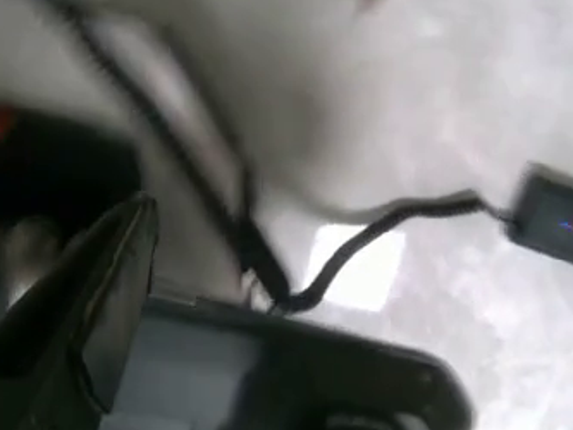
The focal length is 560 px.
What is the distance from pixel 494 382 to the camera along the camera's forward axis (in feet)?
2.598

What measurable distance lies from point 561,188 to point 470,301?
0.646 ft

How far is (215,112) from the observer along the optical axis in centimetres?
73.2

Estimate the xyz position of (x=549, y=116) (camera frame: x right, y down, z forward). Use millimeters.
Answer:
(343, -129, 714)

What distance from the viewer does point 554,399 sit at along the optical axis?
79.1 cm

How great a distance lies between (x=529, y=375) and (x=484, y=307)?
131 millimetres

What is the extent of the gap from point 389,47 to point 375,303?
13.40 inches

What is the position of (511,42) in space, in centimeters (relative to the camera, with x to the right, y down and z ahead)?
(28.7, -22.1, 70.3)

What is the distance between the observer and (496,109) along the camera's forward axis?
71.3 centimetres

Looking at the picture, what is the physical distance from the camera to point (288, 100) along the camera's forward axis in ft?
2.396

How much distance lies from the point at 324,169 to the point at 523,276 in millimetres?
313

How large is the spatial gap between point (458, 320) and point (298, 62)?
41.5 centimetres

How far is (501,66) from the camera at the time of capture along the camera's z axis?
0.707 meters

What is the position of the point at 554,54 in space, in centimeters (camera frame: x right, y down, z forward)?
(34.5, -20.7, 70.4)

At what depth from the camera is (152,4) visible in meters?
0.709

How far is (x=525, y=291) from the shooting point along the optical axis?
0.763 meters

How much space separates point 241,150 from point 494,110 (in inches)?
13.04

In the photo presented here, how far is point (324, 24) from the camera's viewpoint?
27.83 inches
